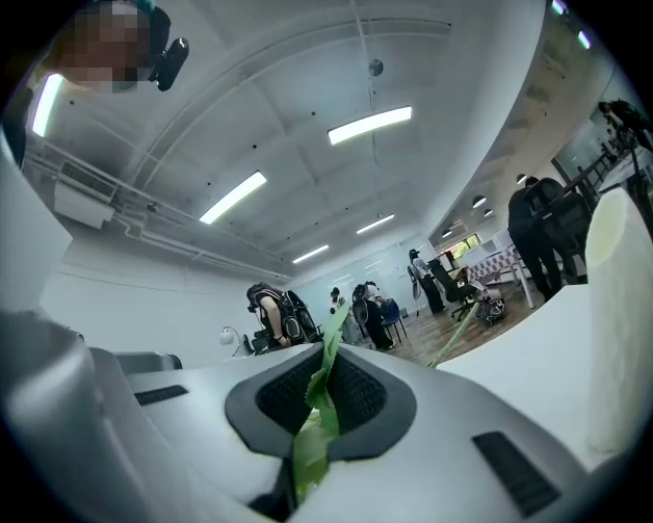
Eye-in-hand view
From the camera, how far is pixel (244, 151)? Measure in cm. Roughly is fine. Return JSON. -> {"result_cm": 211}
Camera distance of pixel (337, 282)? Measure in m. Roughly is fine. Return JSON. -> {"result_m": 5.58}
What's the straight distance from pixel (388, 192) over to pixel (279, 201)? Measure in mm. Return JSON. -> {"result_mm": 3349}
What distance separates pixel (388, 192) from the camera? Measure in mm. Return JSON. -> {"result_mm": 4573}
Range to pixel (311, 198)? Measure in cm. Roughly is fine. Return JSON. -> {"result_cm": 379}
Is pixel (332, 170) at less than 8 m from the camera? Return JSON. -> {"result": true}
